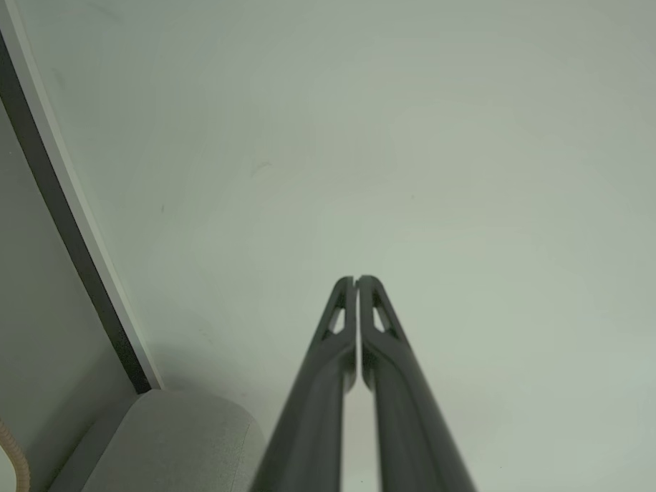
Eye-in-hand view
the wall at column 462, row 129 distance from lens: 0.501 m
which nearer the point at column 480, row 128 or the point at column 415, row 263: The point at column 480, row 128
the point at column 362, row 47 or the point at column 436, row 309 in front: The point at column 362, row 47
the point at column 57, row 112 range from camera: 0.530 m
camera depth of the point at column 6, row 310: 0.526 m
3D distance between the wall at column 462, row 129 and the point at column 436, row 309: 0.337 m
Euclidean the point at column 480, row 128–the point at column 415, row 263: 0.243 m
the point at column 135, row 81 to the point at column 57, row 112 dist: 0.139 m
